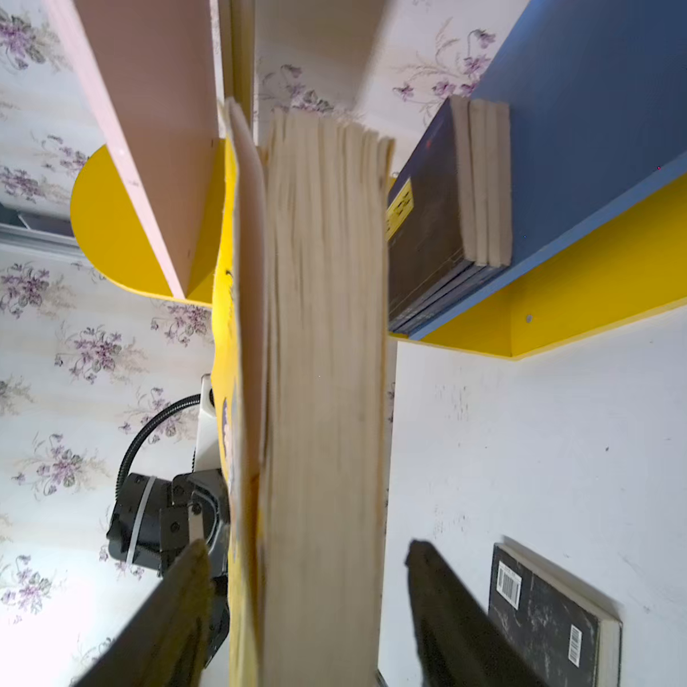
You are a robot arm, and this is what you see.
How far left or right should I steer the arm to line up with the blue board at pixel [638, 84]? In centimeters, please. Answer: To be in line with the blue board at pixel [638, 84], the fingertips should slide 17.1 cm right.
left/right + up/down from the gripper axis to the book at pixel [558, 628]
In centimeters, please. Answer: In the end effector's frame, pointing the fingers straight at the book at pixel [558, 628] calls for a shift of 22.3 cm right and 27.4 cm down.
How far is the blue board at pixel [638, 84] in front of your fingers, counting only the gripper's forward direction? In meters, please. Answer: Along the gripper's pointing direction, the blue board at pixel [638, 84] lies ahead of the fingertips by 0.164 m.
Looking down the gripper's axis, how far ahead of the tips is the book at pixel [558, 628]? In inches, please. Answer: The remaining forward travel before the fingers are even with the book at pixel [558, 628] is 5.1 in.
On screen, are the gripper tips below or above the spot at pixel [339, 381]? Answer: In the picture, the gripper tips are below the spot at pixel [339, 381].
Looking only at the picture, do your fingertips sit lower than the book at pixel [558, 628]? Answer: No.
